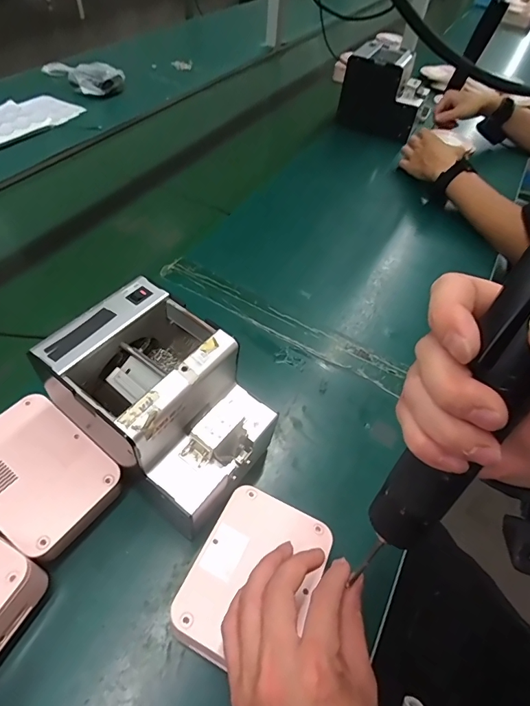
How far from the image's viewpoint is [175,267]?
62.6 cm

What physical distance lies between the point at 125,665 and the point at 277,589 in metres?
0.171

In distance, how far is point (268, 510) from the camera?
0.375 metres

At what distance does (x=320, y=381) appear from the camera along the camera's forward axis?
52.3 cm

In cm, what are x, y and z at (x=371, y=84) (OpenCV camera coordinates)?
(23.0, -58.4, 89.2)

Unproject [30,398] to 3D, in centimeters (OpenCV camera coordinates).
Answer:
(-22.9, 4.5, 39.7)

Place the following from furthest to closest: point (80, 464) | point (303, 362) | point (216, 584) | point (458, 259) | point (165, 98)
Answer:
point (165, 98) > point (458, 259) > point (303, 362) > point (80, 464) > point (216, 584)

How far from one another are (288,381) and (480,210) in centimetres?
51.2

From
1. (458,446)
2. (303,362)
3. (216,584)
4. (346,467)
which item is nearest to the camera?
(458,446)

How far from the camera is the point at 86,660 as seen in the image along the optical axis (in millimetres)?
335

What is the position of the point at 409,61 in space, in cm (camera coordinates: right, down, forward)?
(30.7, -62.2, 87.5)

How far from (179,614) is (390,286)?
522mm

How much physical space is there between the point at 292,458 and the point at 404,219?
1.845 ft

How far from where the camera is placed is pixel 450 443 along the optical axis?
0.190 meters

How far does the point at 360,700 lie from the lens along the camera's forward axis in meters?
0.231

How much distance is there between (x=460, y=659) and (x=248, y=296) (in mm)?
487

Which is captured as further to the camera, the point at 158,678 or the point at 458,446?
the point at 158,678

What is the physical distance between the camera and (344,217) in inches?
31.98

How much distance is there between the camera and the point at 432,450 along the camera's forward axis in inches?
7.79

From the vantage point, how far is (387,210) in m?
0.818

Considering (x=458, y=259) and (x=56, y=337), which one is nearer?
(x=56, y=337)

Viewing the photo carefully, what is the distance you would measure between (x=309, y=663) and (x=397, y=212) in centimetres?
77.6

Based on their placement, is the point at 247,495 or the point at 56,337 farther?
the point at 247,495
